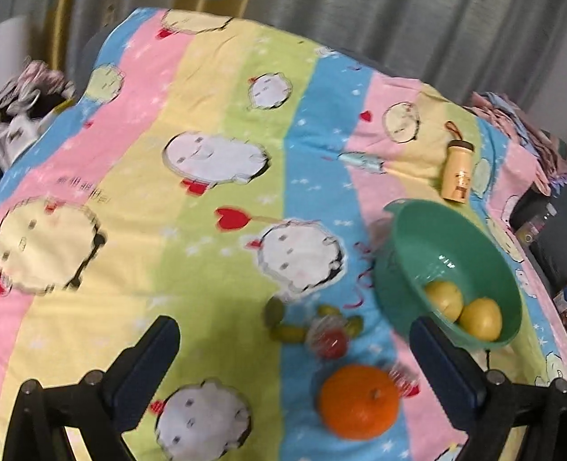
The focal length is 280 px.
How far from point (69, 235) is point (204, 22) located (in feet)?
1.544

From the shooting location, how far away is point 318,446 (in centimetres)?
16.2

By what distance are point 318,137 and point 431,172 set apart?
283 millimetres

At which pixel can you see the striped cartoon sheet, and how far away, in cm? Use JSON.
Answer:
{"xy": [216, 233], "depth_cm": 29.9}

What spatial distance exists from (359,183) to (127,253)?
0.377m

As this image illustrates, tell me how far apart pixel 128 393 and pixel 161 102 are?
20.38 inches

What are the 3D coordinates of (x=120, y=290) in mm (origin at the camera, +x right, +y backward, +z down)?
(-150, -216, 53)

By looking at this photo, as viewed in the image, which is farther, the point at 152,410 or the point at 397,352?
the point at 397,352

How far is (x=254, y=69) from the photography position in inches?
17.68

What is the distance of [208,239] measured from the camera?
11.38 inches

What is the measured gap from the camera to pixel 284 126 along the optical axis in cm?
50.9

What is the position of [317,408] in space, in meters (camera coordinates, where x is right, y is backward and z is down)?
(0.026, -0.187, 0.143)

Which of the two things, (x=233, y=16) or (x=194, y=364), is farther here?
(x=233, y=16)

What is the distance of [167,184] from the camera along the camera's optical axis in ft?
1.088

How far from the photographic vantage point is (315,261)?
1.012 ft

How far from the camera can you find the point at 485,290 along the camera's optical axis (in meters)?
0.303

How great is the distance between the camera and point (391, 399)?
0.536 ft

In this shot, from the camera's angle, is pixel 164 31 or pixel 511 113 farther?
pixel 511 113
